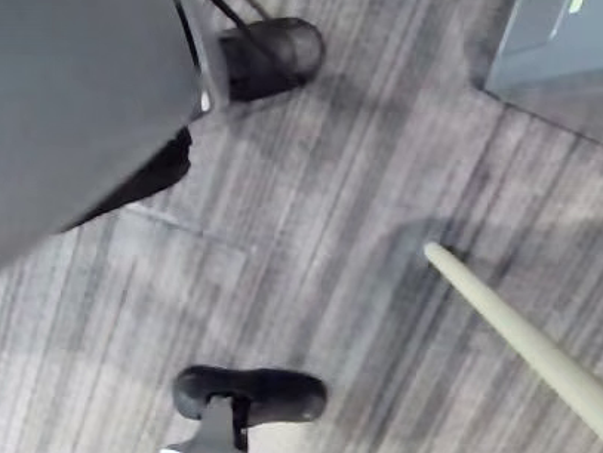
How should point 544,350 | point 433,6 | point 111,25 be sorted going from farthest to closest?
point 433,6
point 544,350
point 111,25

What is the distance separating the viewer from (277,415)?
2.102 ft

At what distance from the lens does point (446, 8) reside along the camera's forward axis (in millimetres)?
584

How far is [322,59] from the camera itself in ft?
1.95

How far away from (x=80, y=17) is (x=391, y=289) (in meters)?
0.57

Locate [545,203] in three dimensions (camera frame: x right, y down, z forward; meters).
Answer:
(0.354, -0.033, 0.625)

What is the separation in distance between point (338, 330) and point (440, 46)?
1.372ft

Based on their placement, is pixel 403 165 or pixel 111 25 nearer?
pixel 111 25

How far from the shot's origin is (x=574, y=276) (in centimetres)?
64.1

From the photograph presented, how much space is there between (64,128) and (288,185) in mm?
506

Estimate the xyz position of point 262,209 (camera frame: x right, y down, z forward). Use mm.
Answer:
(-53, -24, 638)

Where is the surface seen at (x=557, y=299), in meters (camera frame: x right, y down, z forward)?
(0.384, 0.109, 0.640)

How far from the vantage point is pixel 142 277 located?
648 mm

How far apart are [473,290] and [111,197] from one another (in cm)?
35.3

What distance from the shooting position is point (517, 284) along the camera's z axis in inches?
24.97

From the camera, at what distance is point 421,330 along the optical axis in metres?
0.65

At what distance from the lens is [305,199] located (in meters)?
0.63

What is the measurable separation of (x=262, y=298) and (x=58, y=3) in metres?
0.55

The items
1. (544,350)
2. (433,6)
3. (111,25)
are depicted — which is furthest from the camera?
(433,6)

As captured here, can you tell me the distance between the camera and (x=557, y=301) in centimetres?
64.0

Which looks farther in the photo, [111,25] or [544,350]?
[544,350]

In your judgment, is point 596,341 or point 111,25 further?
point 596,341

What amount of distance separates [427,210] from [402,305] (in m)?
0.14
